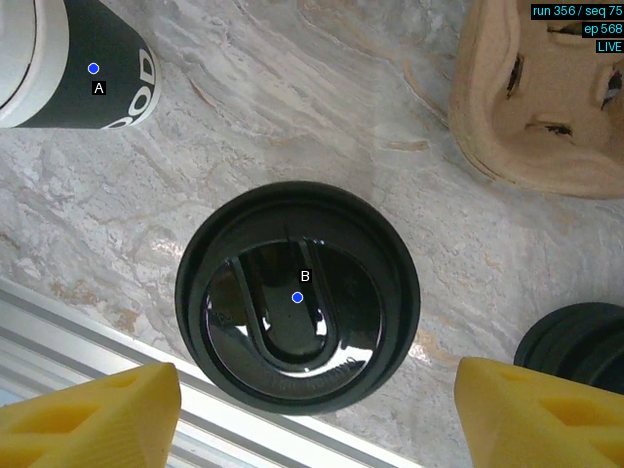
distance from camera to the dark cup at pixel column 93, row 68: 0.175 m
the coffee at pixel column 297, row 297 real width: 0.088 m
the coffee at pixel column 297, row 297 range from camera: 0.122 m
